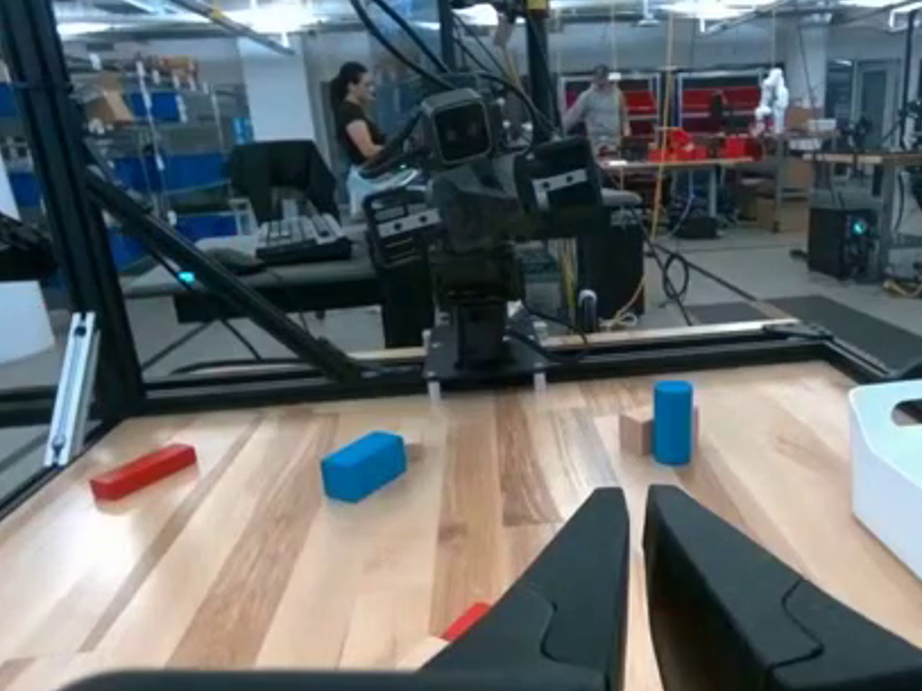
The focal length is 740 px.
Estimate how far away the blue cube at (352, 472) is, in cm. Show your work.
Real size: about 6.5 cm
Endpoints: (324, 489), (401, 446)
Size in pixels = sqrt((401 - 324)^2 + (489 - 446)^2) = 88 px
Depth = focal length * real size / size in pixels = 740 * 6.5 / 88 = 54.7 cm
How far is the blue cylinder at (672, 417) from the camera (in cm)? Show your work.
Real size: about 6.8 cm
Endpoints: (672, 381), (672, 465)
Size in pixels = 465 - 381 = 84 px
Depth = focal length * real size / size in pixels = 740 * 6.8 / 84 = 59.9 cm
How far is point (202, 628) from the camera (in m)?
0.404
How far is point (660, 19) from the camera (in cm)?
475.0
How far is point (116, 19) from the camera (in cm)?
419.4
